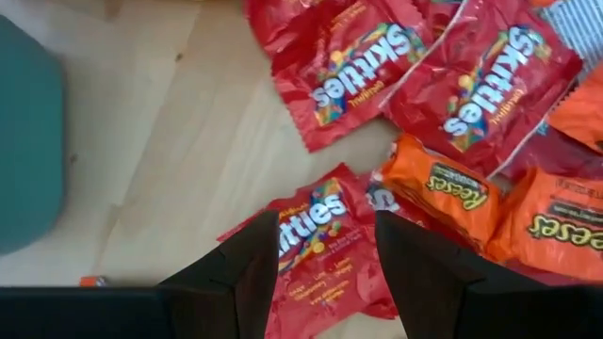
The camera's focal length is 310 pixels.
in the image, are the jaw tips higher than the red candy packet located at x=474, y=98 No.
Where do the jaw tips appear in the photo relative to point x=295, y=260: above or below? The jaw tips appear above point x=295, y=260 in the photo.
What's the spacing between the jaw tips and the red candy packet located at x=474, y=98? 10cm from the fingertips.
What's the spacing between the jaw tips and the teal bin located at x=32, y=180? 15cm from the fingertips.
